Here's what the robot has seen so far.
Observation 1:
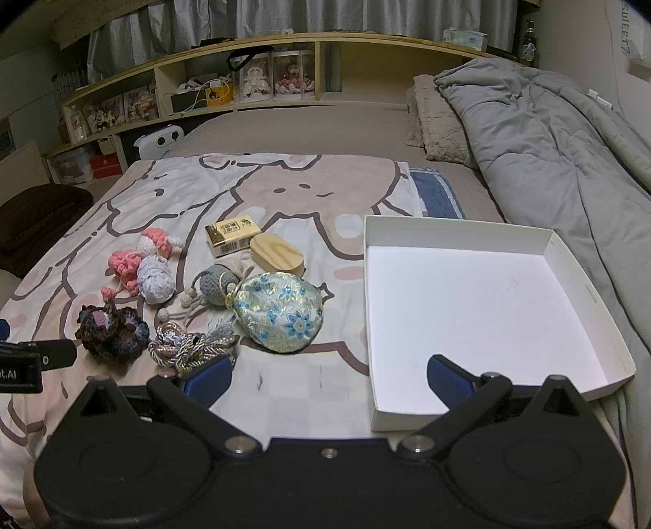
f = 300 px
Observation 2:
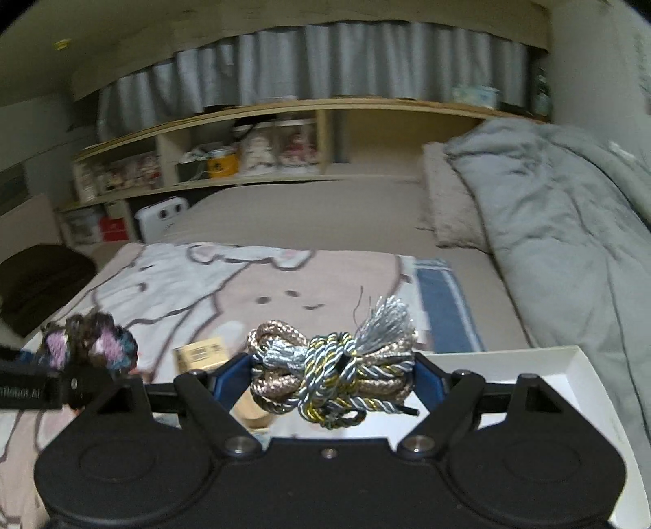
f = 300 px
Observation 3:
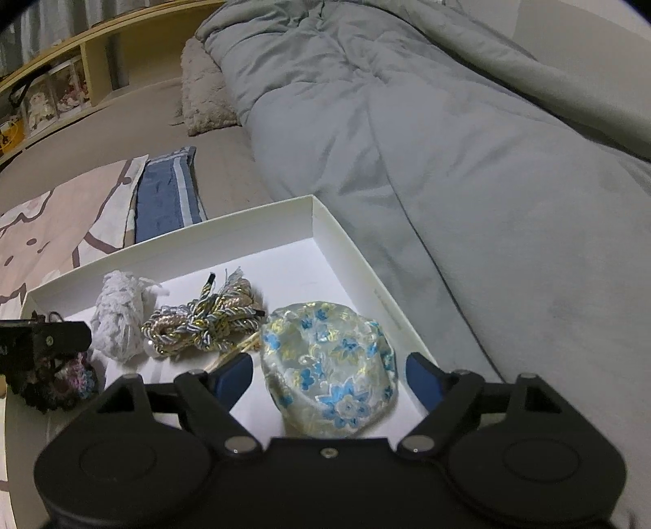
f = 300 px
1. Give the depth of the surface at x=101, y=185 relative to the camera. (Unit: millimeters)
roughly 348 millimetres
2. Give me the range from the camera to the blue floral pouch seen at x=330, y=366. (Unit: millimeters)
roughly 182 millimetres
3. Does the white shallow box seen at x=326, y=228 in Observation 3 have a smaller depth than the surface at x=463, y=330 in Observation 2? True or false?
true
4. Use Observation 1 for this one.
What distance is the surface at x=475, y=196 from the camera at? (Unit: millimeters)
roughly 598 millimetres
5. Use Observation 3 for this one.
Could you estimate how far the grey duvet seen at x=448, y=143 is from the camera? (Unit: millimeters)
roughly 200 millimetres
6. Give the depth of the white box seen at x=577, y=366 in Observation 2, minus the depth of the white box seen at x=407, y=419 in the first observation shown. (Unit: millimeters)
73 millimetres
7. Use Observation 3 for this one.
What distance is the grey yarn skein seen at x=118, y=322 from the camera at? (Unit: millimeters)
roughly 184 millimetres
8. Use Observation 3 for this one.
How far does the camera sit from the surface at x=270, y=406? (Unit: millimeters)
roughly 191 millimetres
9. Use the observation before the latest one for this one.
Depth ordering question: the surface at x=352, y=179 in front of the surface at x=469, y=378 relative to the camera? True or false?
false
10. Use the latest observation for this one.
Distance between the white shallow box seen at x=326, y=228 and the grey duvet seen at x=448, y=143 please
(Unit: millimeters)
roughly 128 millimetres
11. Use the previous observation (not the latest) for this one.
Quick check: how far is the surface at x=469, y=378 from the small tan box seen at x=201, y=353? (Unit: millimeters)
roughly 358 millimetres
